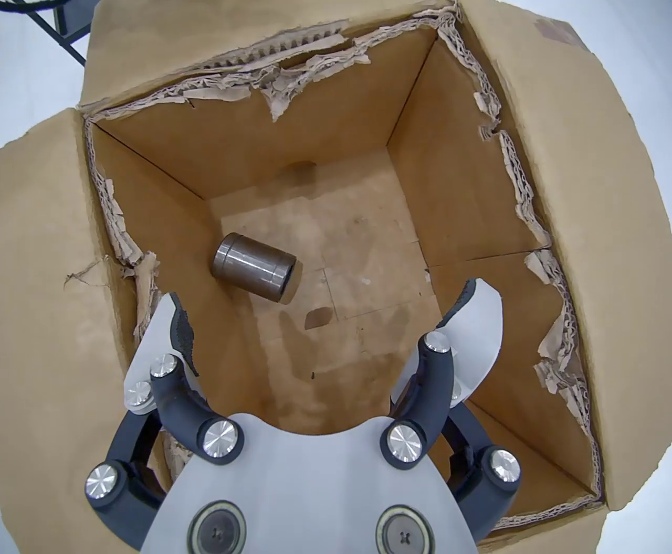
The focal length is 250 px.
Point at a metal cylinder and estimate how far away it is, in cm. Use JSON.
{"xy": [258, 268], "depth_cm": 23.9}
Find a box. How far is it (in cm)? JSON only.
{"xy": [413, 149], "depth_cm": 22.6}
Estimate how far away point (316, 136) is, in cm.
22.8
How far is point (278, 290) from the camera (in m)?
0.241
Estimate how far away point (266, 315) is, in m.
0.285
